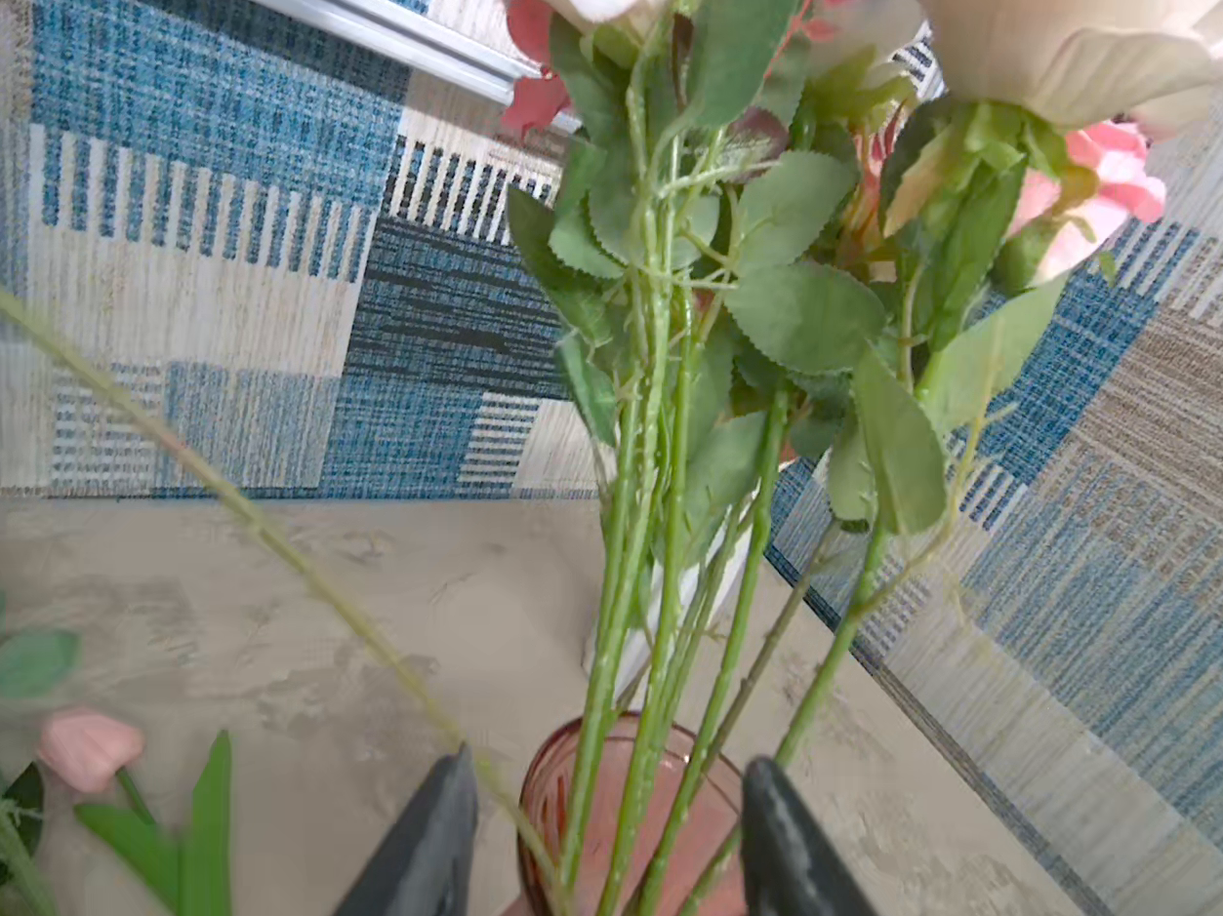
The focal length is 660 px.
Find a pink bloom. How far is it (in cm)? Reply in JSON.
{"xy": [90, 747], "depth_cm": 33.6}
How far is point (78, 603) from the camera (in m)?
0.425
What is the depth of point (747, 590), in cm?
22.4
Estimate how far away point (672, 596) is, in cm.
21.3
